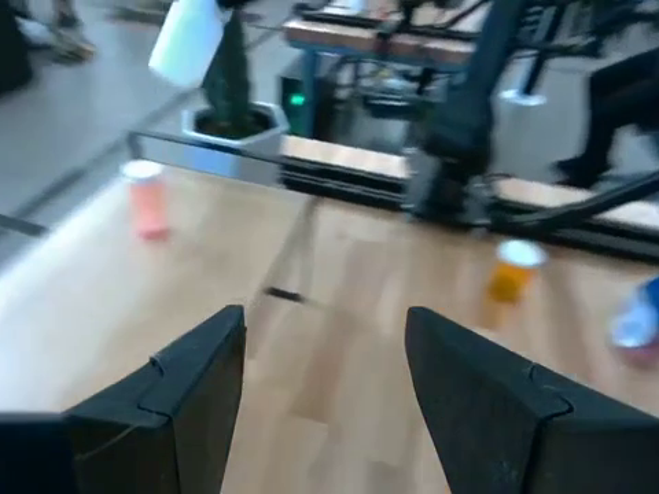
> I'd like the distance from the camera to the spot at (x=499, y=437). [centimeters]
7.1 centimeters
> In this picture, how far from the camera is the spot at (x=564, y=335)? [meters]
0.540 meters
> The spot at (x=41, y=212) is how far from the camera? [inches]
76.1 inches
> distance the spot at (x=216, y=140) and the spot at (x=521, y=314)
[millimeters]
430 millimeters
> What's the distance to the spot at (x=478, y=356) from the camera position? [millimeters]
80 millimeters
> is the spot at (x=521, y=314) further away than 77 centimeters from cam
no
